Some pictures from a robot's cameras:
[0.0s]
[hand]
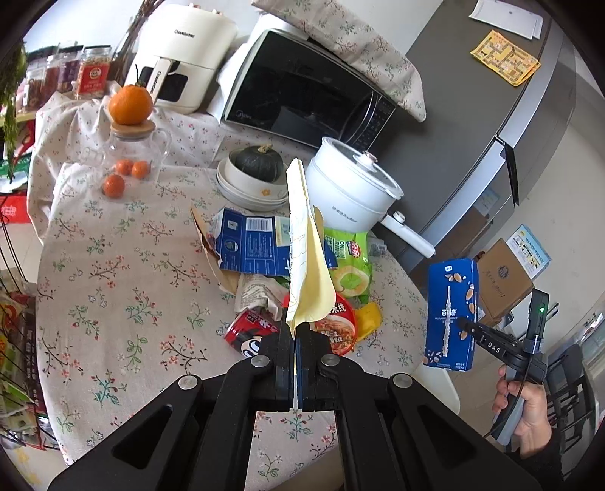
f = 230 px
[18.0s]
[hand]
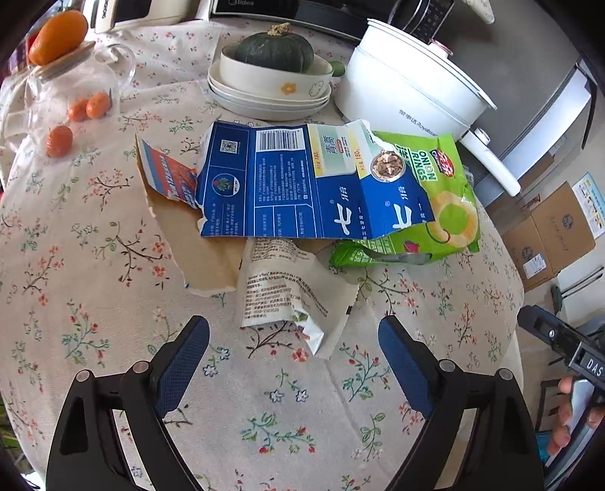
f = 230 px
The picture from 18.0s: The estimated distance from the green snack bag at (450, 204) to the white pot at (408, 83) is 7 inches.
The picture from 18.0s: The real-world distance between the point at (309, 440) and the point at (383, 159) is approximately 9 inches.
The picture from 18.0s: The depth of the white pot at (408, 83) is 8 inches.
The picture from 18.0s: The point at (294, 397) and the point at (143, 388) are 4 inches apart.
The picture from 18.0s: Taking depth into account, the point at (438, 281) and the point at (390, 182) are 5 inches apart.
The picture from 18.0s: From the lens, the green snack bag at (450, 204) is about 8 inches away.
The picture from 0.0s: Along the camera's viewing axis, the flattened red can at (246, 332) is 9 inches out.
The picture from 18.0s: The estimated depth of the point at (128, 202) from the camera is 6 inches.
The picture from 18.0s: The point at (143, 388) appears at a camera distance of 2 inches.
